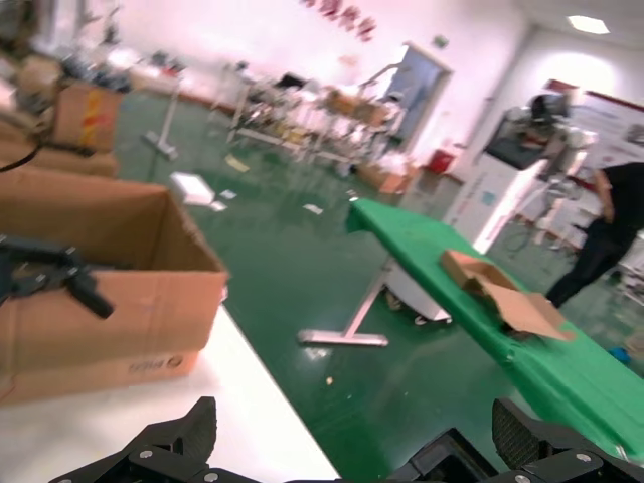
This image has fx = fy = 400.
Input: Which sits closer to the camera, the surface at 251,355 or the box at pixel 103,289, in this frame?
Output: The box at pixel 103,289.
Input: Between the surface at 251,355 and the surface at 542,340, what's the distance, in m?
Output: 0.913 m.
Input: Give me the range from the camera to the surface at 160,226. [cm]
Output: 64.1 cm.
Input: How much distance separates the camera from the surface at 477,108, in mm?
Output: 7181 mm.
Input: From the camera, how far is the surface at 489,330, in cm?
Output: 103.8 cm.
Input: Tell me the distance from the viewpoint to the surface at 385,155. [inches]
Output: 195.0 in.
